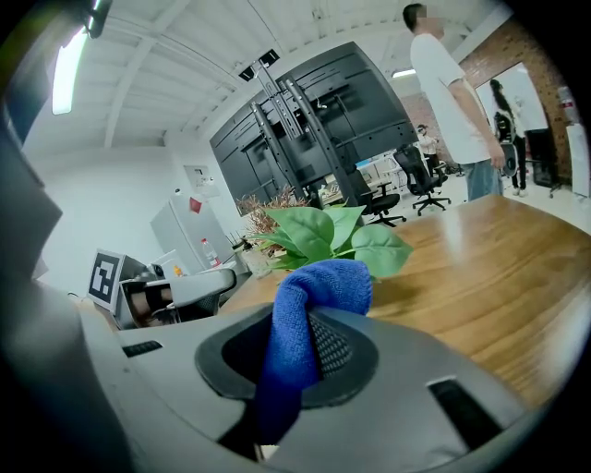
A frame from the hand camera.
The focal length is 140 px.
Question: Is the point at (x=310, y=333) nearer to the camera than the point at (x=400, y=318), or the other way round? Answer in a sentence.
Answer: In this photo, of the point at (x=400, y=318) and the point at (x=310, y=333), the one closer to the camera is the point at (x=310, y=333).

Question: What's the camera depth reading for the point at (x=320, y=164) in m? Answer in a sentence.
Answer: The z-distance from the camera to the point at (x=320, y=164) is 0.627 meters.

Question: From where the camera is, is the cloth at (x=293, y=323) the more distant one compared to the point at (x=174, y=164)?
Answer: no

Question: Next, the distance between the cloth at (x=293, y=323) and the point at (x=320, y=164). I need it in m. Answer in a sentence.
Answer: The cloth at (x=293, y=323) and the point at (x=320, y=164) are 0.690 meters apart.

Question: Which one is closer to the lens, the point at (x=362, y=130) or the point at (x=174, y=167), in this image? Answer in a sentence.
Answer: Looking at the point at (x=362, y=130) and the point at (x=174, y=167), what sits nearer the lens is the point at (x=362, y=130).

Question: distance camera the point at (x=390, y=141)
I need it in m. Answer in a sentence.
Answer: By my estimate, the point at (x=390, y=141) is 0.483 meters from the camera.

